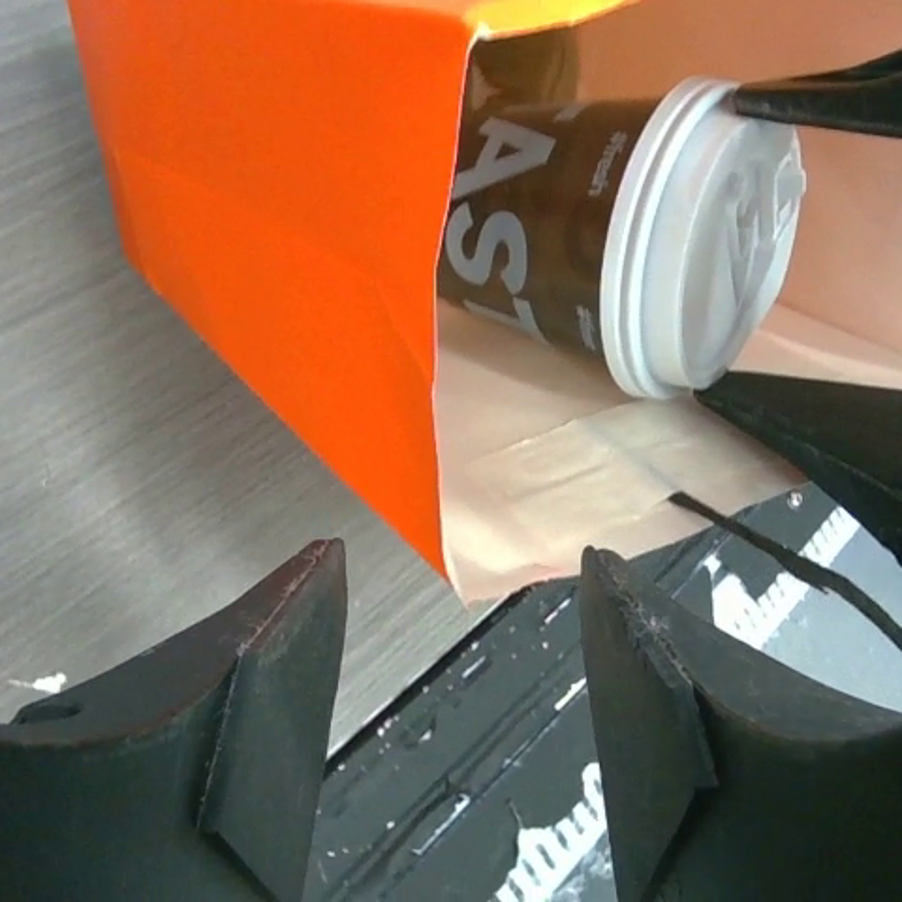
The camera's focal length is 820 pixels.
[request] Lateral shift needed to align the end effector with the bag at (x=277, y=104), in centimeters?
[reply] left: 3.7
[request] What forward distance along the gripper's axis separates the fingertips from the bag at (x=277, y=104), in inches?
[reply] 3.0
